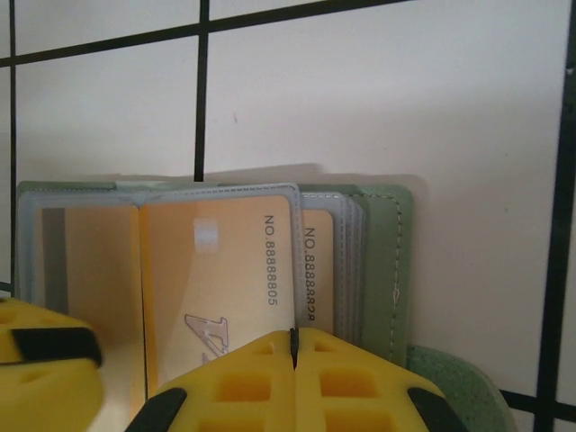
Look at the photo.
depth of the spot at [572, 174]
78 millimetres
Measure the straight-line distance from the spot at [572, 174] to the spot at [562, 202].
6 millimetres
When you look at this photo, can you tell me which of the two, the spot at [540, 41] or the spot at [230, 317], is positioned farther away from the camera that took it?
the spot at [230, 317]
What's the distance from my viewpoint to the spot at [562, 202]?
79 millimetres
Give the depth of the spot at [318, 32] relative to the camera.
99 millimetres
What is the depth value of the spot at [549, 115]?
79 millimetres
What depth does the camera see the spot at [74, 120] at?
138 millimetres
